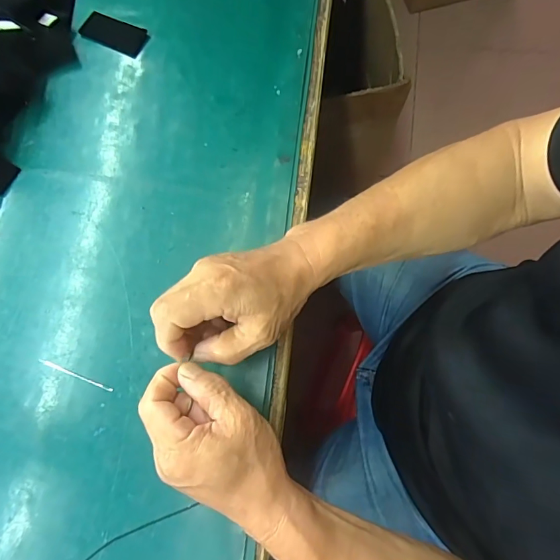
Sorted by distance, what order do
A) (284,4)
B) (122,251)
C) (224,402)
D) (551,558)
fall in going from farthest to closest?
(284,4) → (122,251) → (224,402) → (551,558)

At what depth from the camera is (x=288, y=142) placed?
0.404 m

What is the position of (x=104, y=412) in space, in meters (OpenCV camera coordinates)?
(-0.150, 0.113, 0.348)

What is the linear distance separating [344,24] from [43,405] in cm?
100.9

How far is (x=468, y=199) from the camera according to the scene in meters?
0.331

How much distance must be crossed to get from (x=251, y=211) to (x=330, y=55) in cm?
83.0

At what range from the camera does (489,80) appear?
1437 mm

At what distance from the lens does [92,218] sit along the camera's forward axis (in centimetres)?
39.4

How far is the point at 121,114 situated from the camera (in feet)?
1.382

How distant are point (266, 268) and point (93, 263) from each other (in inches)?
7.27

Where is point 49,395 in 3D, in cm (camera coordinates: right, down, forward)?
(-19.9, 9.9, 35.0)

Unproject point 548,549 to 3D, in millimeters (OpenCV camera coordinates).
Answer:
(139, 139, 223)

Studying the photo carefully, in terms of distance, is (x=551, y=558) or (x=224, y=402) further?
(x=224, y=402)

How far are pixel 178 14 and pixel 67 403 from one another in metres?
0.418

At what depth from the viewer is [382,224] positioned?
1.077ft

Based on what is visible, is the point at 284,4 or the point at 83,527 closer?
the point at 83,527

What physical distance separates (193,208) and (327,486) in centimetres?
38.3

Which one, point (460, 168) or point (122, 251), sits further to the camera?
point (122, 251)

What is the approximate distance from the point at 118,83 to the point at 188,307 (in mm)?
296

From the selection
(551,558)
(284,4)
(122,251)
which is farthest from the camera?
(284,4)

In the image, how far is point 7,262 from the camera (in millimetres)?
384

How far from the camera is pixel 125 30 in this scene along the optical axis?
0.440 m

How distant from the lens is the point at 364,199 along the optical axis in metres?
0.340
